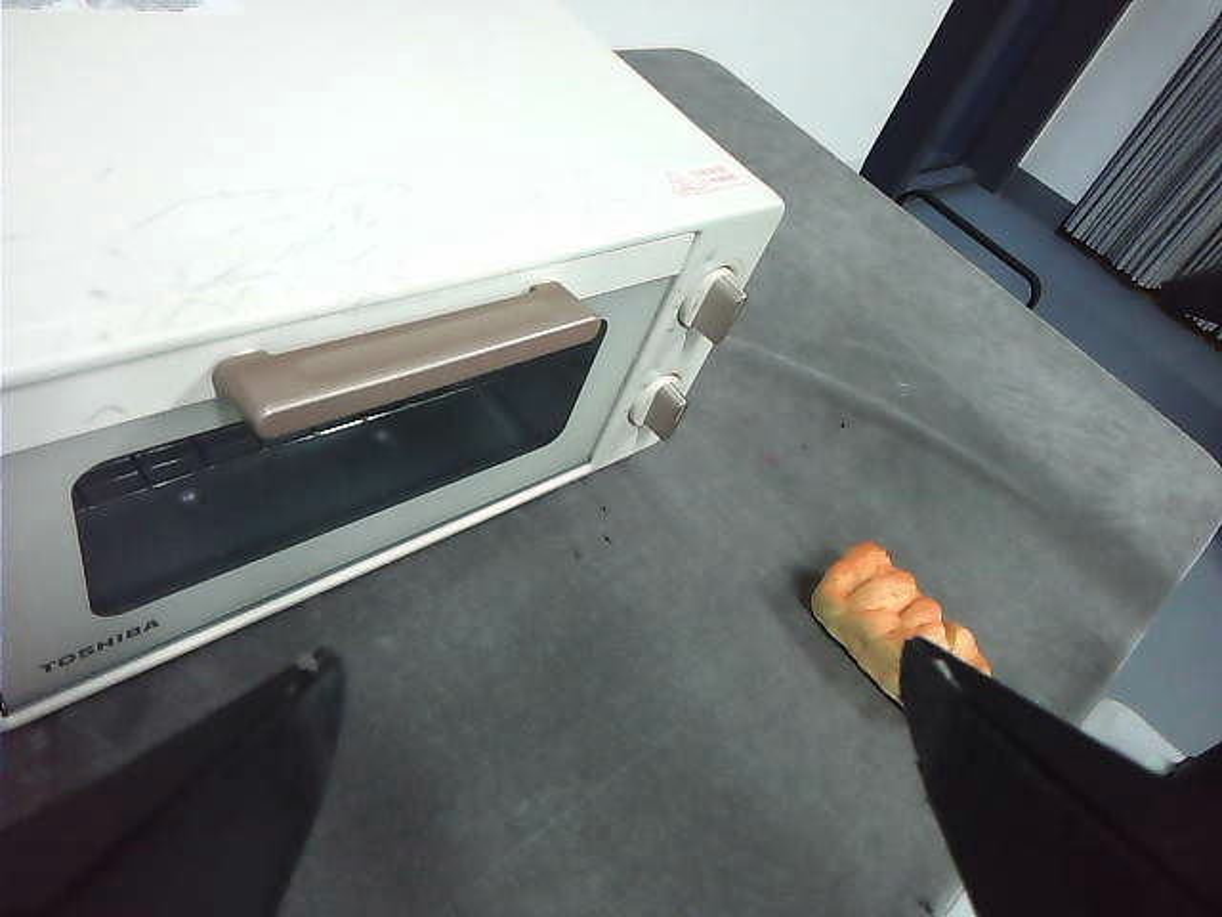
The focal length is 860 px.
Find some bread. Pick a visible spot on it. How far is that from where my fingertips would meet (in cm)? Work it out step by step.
Where the fingertips would meet: pixel (632, 667), depth ~ 12.3 cm
Bread: pixel (894, 616), depth ~ 49.4 cm
Forward = object depth - fingertip depth = 49.4 - 12.3 = 37.1 cm
Right of the fingertips ~ 15.2 cm
Down from the fingertips ~ 5.9 cm
Distance = sqrt(forward**2 + right**2 + down**2) = sqrt(37.1**2 + 15.2**2 + 5.9**2) = 40.5 cm
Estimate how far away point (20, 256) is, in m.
0.239
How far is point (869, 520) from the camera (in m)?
0.609
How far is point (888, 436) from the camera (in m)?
0.684
